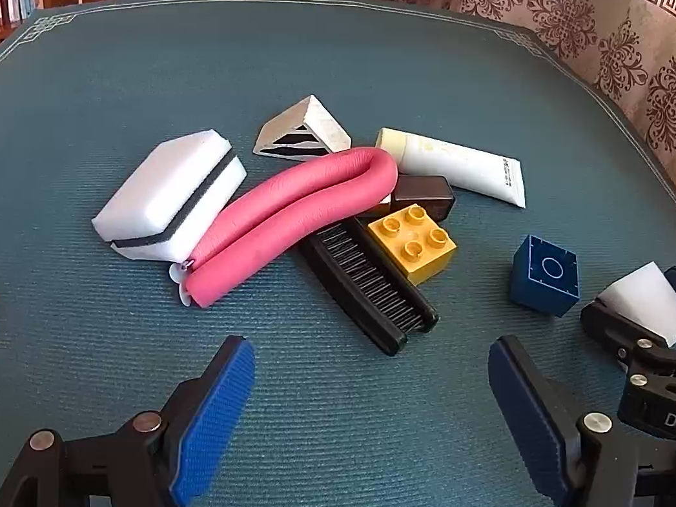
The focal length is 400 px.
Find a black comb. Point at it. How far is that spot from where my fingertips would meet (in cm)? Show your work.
Where the fingertips would meet: pixel (368, 341), depth ~ 13.1 cm
Black comb: pixel (348, 262), depth ~ 17.2 cm
Forward = object depth - fingertip depth = 17.2 - 13.1 = 4.1 cm
Right of the fingertips ~ -0.9 cm
Down from the fingertips ~ -2.4 cm
Straight-line distance = sqrt(forward**2 + right**2 + down**2) = sqrt(4.1**2 + (-0.9)**2 + (-2.4)**2) = 4.8 cm
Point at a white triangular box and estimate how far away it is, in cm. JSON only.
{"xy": [301, 134], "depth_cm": 21.3}
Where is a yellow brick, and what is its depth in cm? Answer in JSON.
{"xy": [419, 247], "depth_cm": 17.5}
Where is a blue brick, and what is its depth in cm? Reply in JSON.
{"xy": [545, 276], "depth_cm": 18.2}
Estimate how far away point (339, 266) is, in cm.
16.8
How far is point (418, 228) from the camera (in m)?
0.19
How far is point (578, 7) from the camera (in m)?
0.48
